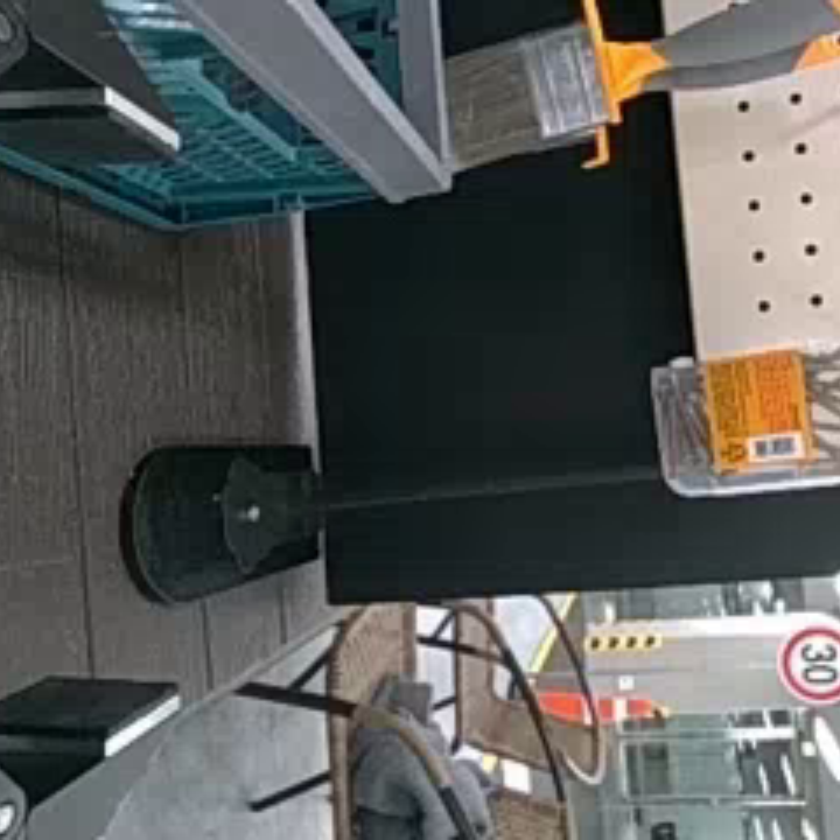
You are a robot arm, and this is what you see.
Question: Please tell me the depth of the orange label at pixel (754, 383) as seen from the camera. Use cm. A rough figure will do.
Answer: About 35 cm.

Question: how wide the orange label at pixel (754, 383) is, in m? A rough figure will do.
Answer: About 0.04 m.

